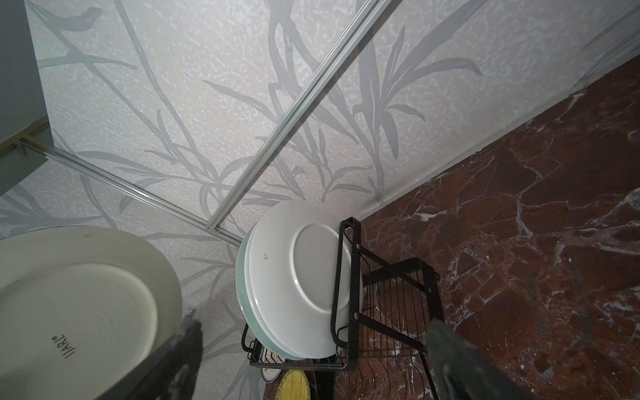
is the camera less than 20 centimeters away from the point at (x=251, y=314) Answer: No
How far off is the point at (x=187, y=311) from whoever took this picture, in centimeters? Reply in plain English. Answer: From where the picture was taken, the point at (x=187, y=311) is about 74.6 centimeters away.
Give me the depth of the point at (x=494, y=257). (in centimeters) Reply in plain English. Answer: Along the camera's viewing axis, the point at (x=494, y=257) is 40.6 centimeters out.
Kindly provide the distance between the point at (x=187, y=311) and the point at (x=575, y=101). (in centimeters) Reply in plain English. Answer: distance from the point at (x=187, y=311) to the point at (x=575, y=101) is roughly 108.9 centimeters
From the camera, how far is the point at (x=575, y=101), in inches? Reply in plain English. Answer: The range from the camera to the point at (x=575, y=101) is 16.4 inches.
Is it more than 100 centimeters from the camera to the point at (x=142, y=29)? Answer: No
